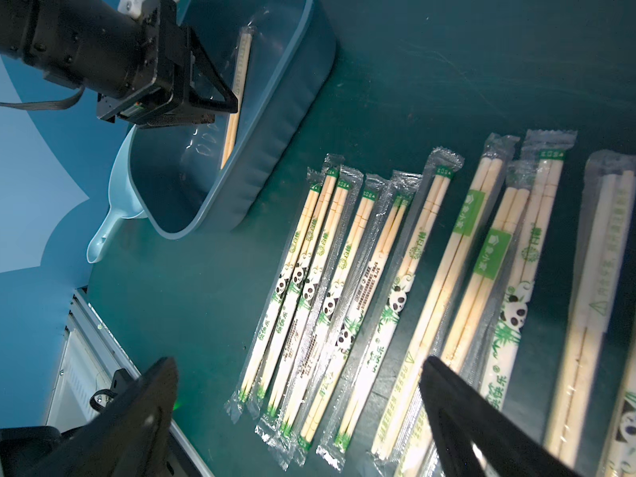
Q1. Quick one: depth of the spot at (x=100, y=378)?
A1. approximately 39 cm

